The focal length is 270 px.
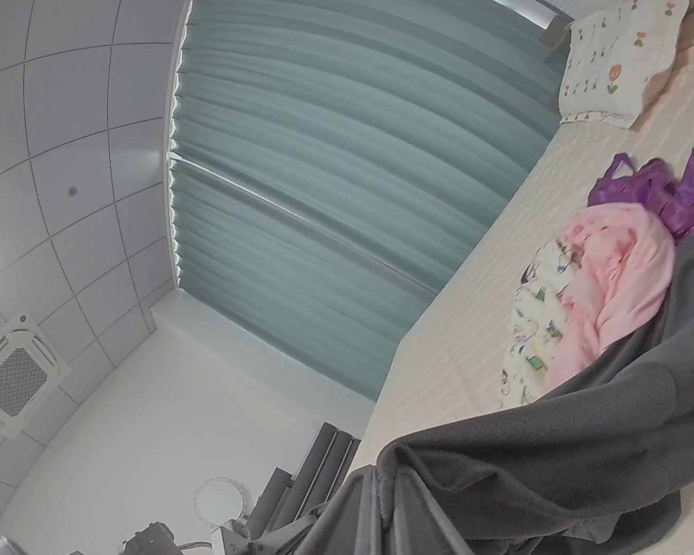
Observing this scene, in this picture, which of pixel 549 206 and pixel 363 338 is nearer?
pixel 549 206

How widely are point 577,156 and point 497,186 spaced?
0.825 metres

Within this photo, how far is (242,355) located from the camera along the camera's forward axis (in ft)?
9.182

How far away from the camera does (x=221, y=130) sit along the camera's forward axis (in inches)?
74.39

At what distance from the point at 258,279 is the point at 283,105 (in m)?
1.496

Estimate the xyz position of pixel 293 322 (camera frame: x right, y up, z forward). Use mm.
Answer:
(-533, -432, 2666)

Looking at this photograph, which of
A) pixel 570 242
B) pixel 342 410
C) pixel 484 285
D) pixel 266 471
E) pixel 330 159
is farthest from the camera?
pixel 342 410

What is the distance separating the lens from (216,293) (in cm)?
291.9

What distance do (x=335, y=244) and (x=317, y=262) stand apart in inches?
9.44

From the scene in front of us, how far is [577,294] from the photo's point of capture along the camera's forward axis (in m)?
0.270

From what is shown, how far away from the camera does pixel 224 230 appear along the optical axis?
2.380 meters

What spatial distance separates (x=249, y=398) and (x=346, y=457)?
4.023ft

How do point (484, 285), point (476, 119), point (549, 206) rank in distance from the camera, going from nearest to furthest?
point (549, 206)
point (484, 285)
point (476, 119)

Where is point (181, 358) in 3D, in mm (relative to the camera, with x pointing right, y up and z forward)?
(-1938, -860, 2800)

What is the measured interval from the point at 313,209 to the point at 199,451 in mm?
2481

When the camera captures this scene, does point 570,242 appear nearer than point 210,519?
Yes

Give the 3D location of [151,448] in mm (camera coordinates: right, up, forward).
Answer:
(-1990, -1564, 2030)

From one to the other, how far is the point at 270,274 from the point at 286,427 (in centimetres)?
161.2

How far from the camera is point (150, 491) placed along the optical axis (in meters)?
1.741

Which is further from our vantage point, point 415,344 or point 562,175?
point 415,344

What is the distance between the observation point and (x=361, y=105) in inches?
58.23

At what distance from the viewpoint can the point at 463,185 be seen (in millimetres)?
1481

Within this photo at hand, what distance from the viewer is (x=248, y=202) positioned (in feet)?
6.967
